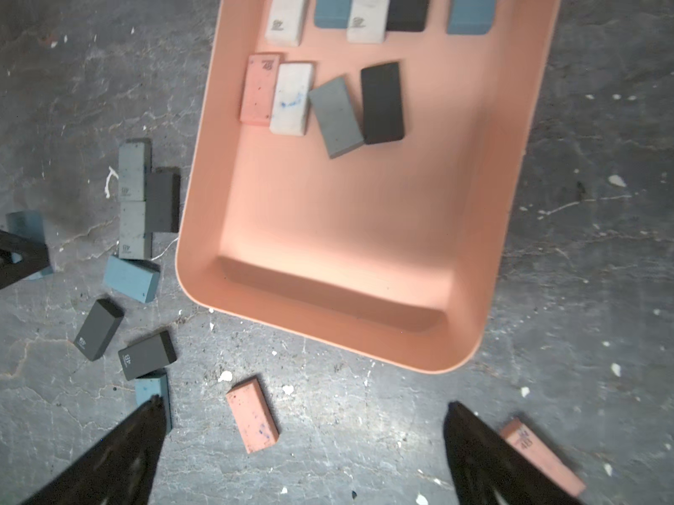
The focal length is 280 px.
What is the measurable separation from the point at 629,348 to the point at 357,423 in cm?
17.3

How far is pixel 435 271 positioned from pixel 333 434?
0.435 feet

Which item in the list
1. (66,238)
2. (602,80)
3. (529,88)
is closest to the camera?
(529,88)

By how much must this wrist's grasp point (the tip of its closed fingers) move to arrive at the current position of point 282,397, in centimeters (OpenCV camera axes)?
(-3.4, 5.3, 11.9)

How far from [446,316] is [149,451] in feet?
0.573

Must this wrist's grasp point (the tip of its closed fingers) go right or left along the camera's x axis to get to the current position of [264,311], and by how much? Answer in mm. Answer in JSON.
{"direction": "left", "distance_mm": 39}

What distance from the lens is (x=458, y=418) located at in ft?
0.299

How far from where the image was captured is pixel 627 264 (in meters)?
0.191

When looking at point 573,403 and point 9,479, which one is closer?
point 573,403

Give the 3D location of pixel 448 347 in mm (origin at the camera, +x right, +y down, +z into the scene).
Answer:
(66, 53, 179)

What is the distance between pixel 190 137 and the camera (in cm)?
22.1

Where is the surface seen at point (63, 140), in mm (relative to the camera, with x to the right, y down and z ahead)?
(-250, -95, 233)

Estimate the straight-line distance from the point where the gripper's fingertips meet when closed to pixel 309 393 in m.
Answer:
0.127

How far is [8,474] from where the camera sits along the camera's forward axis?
9.35 inches

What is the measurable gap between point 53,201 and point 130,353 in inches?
6.05

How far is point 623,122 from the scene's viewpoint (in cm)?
19.1

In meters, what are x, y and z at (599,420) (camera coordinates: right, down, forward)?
(0.160, 0.096, 0.192)

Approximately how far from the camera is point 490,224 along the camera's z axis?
0.172 metres

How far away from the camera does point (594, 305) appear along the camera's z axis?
0.192m

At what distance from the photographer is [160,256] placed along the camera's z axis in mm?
224

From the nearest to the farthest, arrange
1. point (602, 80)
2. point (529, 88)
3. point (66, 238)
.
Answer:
point (529, 88) → point (602, 80) → point (66, 238)

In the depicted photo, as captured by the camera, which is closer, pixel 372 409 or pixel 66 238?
pixel 372 409

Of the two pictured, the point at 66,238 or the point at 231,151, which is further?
the point at 66,238

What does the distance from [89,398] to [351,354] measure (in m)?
0.236

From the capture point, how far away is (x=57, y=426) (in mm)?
233

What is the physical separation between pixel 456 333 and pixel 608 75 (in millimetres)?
174

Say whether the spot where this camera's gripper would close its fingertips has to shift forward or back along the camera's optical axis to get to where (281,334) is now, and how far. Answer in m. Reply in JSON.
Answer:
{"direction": "forward", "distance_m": 0.118}
